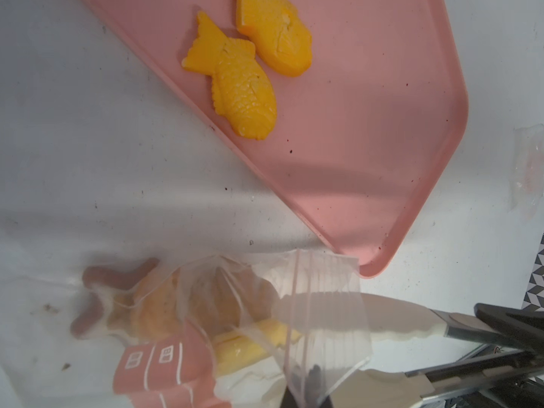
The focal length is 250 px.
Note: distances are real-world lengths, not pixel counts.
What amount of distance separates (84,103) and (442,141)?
0.316 m

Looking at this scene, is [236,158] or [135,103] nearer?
[135,103]

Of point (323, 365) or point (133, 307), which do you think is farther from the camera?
point (133, 307)

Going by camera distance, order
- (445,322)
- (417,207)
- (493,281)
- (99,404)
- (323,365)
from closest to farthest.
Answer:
(323,365), (445,322), (99,404), (417,207), (493,281)

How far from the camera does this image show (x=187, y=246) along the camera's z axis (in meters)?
0.168

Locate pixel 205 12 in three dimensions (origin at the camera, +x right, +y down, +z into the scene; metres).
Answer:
(-0.036, -0.098, 0.152)

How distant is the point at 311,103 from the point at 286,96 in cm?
2.1

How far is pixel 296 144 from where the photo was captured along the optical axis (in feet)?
0.628

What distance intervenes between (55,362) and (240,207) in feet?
0.429

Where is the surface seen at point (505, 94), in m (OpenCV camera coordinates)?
(0.319, -0.140, 0.339)

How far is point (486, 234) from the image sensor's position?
38.8cm

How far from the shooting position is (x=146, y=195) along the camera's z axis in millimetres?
152

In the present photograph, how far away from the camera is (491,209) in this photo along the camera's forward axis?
15.02 inches

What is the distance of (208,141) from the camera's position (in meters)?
0.165

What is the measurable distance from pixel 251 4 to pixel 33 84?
0.112 m

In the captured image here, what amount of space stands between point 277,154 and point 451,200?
266 mm

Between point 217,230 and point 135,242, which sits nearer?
point 135,242

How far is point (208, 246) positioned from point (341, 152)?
127 millimetres

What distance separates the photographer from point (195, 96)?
15.6 cm

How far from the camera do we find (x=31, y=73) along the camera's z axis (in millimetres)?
125

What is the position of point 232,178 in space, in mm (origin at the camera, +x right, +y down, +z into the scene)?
(-25, -15, 176)

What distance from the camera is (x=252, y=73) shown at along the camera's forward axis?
15.2 centimetres

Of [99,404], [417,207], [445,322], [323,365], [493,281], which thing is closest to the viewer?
[323,365]
